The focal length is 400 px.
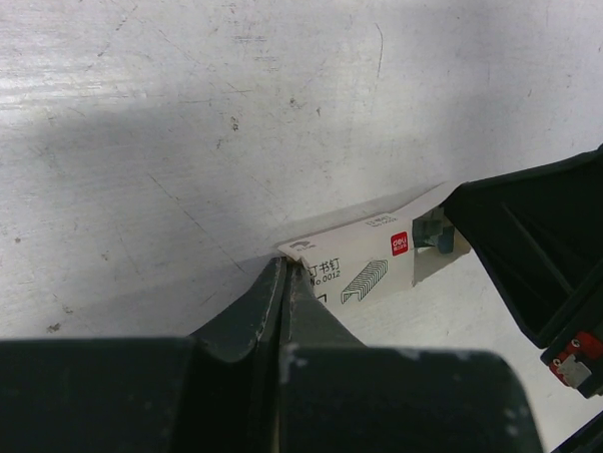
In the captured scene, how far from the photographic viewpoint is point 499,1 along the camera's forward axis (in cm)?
18.4

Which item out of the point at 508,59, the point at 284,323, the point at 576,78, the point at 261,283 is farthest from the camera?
the point at 576,78

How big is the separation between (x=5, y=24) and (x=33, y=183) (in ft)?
0.14

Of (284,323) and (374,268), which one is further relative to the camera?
(374,268)

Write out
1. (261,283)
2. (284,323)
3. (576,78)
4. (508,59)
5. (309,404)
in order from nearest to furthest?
1. (309,404)
2. (284,323)
3. (261,283)
4. (508,59)
5. (576,78)

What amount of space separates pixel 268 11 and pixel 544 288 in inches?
5.35

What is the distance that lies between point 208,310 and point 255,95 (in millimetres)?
78

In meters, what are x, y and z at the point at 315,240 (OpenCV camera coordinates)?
(0.005, 0.005, 0.150)

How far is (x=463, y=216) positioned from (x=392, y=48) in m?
0.08

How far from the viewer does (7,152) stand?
105 mm

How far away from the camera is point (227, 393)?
47 mm

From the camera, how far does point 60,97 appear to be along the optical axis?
108mm

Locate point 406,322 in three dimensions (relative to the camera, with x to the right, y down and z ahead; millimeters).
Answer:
(51, 47, 194)

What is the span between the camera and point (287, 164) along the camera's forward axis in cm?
14.7

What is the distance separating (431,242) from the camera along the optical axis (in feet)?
0.58

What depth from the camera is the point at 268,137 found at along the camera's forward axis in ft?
0.46

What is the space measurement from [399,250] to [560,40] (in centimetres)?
16.1

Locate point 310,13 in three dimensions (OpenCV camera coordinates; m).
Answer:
(0.003, -0.076, 0.140)

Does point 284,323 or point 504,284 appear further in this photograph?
point 504,284

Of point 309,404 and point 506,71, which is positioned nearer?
point 309,404

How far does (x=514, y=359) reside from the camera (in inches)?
9.84

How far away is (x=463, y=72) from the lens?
0.18m

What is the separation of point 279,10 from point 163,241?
8.8 cm
